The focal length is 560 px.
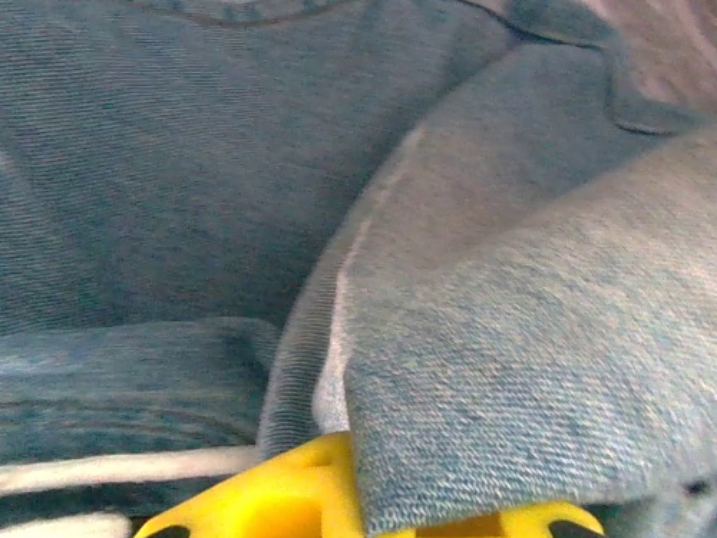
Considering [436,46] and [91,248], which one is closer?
[91,248]

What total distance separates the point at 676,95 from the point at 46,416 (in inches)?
11.67

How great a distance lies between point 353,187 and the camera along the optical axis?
205 mm

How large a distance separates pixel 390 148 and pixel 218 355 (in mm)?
100

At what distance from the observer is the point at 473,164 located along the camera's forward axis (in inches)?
7.91

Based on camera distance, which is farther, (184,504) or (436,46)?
(436,46)

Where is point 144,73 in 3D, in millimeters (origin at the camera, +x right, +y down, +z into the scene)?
(-71, -65, 184)

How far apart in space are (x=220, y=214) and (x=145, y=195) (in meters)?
0.024

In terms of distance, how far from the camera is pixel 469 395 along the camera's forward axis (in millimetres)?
74

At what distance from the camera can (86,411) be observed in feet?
0.485

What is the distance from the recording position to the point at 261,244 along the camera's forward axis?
19.0 cm

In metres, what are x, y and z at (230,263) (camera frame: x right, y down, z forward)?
(-0.042, -0.002, 0.185)

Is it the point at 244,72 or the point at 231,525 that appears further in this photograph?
the point at 244,72

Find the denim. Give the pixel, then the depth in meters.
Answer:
[562, 339], 0.081 meters

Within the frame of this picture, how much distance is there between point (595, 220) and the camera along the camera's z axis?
0.327 feet

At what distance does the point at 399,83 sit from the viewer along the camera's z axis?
0.715 feet

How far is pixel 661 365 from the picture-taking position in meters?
0.080

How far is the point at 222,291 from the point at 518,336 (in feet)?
0.401
